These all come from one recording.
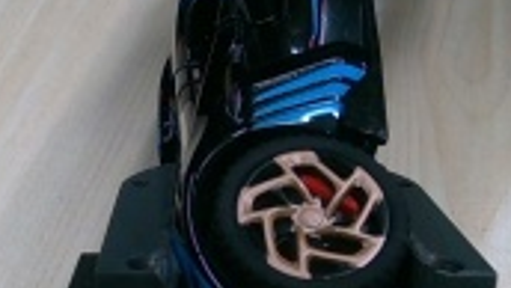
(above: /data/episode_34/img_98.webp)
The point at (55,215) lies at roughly fifteen centimetres from the camera.
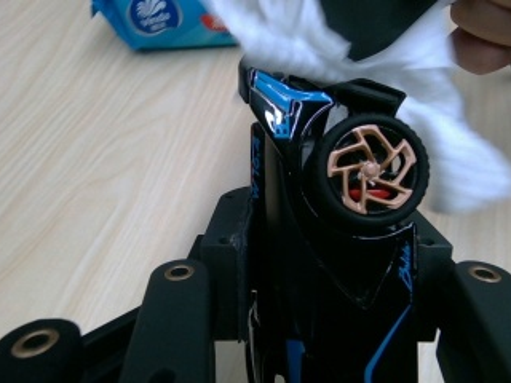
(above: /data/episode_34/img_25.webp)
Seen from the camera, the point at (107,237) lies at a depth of nineteen centimetres.
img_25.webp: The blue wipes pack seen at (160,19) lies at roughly twenty-four centimetres from the camera.
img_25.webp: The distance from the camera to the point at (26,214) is twenty centimetres.
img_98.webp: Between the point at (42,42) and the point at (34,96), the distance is two centimetres.
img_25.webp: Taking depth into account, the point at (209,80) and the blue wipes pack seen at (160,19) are five centimetres apart.
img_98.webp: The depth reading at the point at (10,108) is seventeen centimetres.
